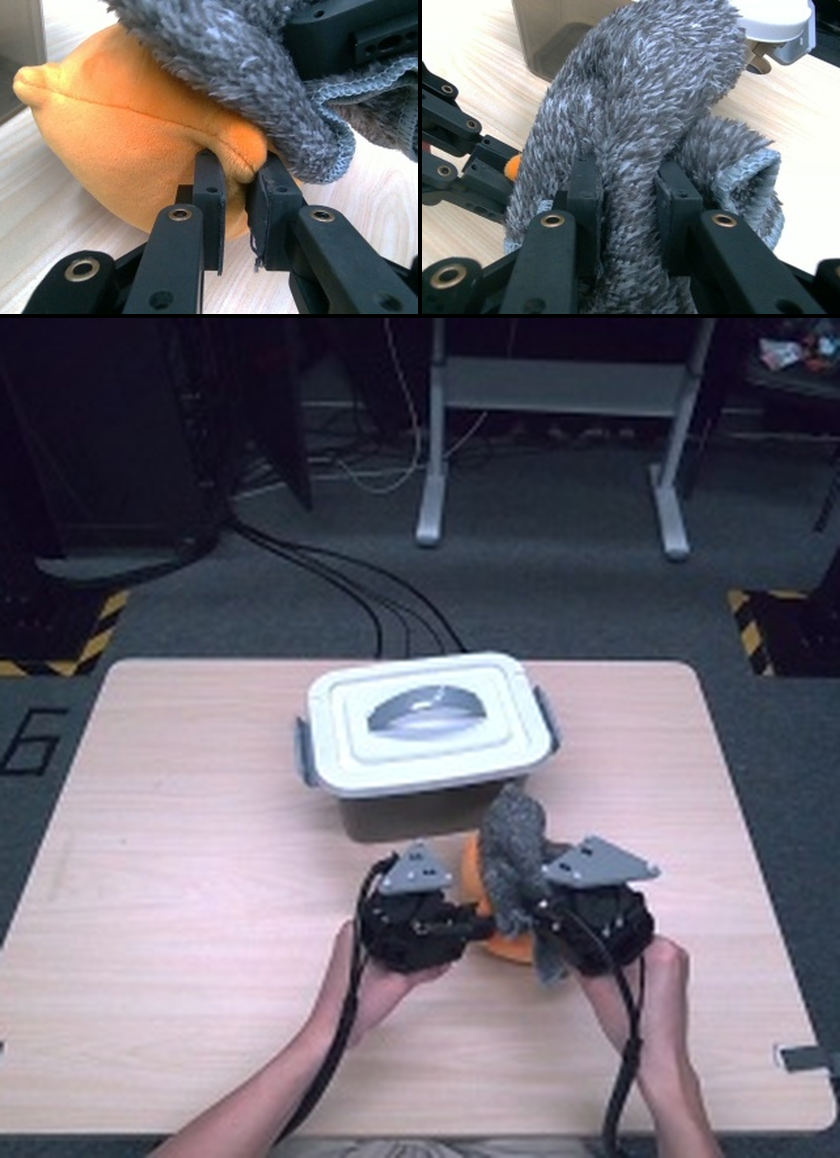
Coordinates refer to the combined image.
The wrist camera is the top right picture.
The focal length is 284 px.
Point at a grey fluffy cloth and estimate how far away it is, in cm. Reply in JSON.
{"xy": [635, 111], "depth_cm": 8.7}
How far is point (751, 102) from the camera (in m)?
0.325
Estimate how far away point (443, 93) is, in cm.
13.3
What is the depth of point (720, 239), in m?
0.062
